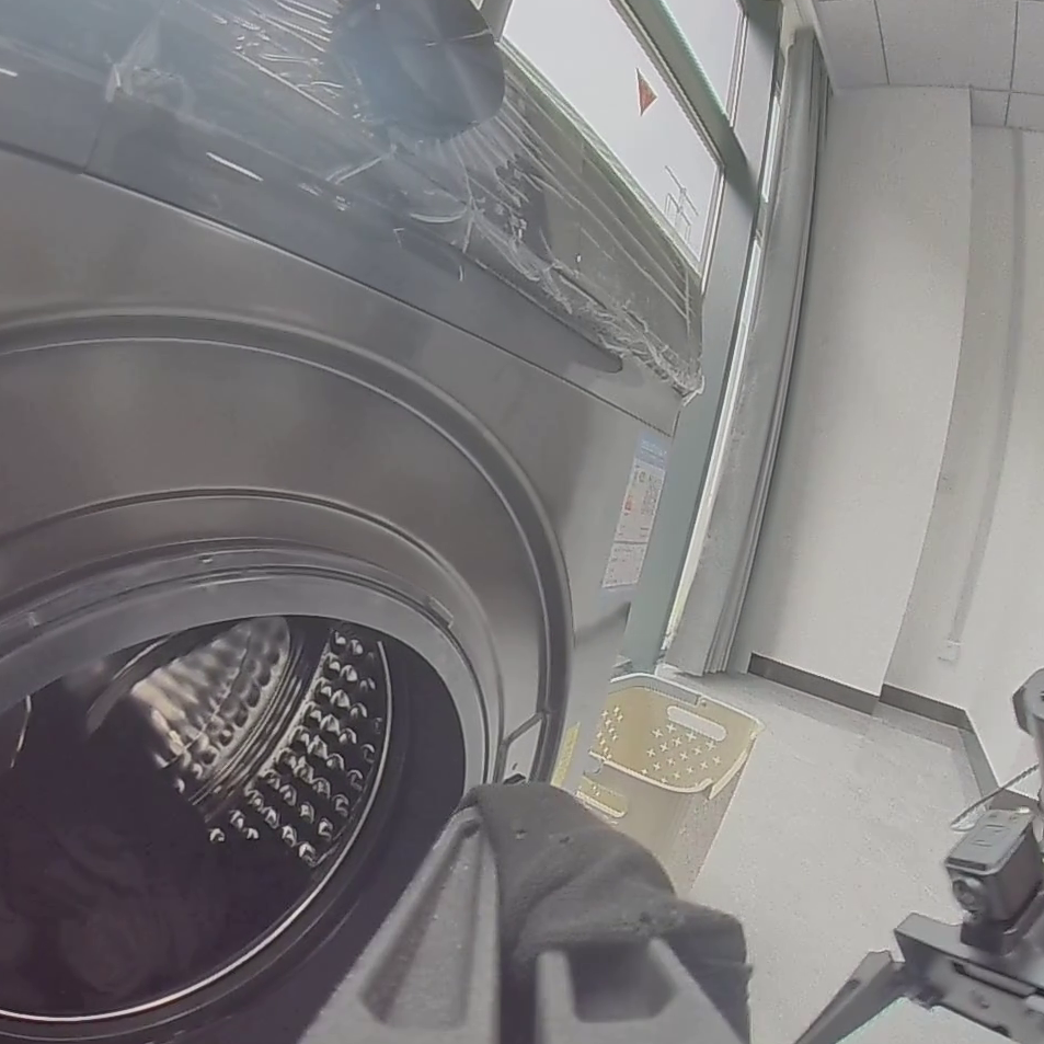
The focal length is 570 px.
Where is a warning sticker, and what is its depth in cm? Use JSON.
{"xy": [645, 486], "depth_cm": 37.7}
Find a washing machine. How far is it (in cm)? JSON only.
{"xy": [68, 393], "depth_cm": 11.6}
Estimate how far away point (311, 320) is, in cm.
15.9
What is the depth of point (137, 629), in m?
0.14
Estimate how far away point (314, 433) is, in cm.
17.7
